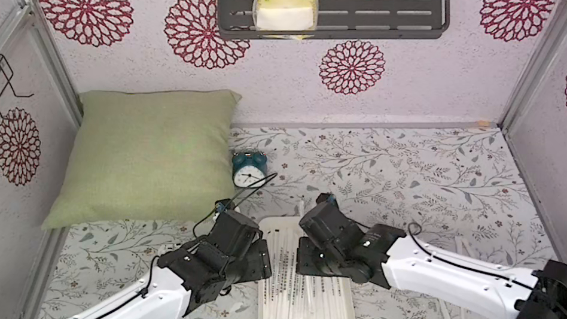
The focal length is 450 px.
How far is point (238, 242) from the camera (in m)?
0.669
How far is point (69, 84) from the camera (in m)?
1.144
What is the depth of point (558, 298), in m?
0.510
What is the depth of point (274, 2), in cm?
92.2
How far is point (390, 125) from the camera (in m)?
1.264
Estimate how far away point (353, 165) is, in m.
1.155
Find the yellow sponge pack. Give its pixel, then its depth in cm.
(278, 9), 92.1 cm
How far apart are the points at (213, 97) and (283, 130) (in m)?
0.213
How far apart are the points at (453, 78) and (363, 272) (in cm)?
76.4
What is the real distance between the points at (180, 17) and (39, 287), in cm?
67.5
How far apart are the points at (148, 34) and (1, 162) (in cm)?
42.9
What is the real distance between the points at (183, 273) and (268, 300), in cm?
36.3
